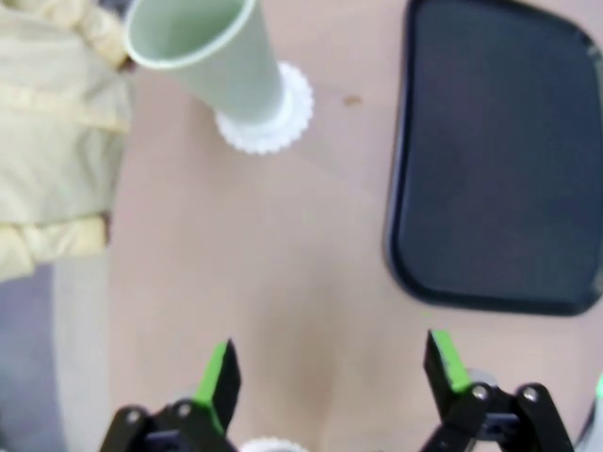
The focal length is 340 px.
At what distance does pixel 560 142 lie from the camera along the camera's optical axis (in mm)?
272

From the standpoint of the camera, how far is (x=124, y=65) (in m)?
0.572

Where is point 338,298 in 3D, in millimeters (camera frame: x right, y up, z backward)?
(33, -60, -307)

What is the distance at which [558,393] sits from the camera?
0.275 metres

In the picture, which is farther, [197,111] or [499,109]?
[197,111]

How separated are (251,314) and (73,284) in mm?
1488

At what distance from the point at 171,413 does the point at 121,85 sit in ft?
2.119

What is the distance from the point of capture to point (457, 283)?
289 mm

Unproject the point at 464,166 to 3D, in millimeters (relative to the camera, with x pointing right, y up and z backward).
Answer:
(147, 60, -287)

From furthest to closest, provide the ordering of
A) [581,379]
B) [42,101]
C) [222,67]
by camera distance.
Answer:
[42,101]
[581,379]
[222,67]

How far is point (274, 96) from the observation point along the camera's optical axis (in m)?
0.277

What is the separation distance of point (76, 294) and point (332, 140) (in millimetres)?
1574

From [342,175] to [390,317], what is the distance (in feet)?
0.448

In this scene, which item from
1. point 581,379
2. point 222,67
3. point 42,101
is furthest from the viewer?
point 42,101

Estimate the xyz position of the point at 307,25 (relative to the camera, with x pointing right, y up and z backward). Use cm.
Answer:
(0.5, 21.1, -30.9)

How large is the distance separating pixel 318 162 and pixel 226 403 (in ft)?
0.792

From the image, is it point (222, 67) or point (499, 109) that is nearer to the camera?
point (222, 67)

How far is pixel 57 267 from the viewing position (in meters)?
1.372

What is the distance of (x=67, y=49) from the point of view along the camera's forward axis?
0.387 metres

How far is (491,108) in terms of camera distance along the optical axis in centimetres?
28.1

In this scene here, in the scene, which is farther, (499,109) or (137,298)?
(137,298)

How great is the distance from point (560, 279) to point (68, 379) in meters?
1.965

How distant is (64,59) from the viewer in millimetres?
381
